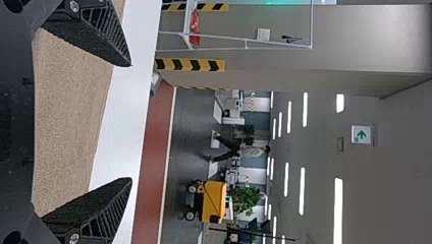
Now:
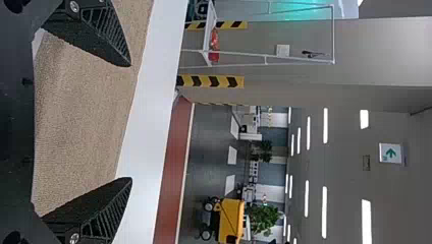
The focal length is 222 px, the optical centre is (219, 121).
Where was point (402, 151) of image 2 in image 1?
[372, 133]
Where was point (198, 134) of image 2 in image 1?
[180, 118]
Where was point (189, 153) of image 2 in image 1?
[171, 136]
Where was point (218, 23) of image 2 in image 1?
[199, 5]
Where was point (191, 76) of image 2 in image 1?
[172, 60]
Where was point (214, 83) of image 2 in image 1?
[195, 67]
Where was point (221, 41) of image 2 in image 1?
[202, 23]
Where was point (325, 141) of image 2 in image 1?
[304, 125]
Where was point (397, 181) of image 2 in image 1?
[366, 160]
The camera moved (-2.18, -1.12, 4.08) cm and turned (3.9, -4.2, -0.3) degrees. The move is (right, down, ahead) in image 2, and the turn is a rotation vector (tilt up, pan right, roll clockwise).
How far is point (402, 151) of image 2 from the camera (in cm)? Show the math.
Match in image 1: (372, 133)
Lens distortion: small
Corrected for the turn = (372, 133) rotated by (-3.9, 4.2, 0.3) degrees = (398, 150)
Disparity in x = 398 - 402 = -4 px, too small to triangulate
Depth: about 258.3 cm
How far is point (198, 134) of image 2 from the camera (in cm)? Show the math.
Match in image 1: (180, 118)
Lens distortion: small
Corrected for the turn = (180, 118) rotated by (-3.9, 4.2, 0.3) degrees = (197, 133)
Disparity in x = 197 - 198 = -1 px, too small to triangulate
Depth: about 368.2 cm
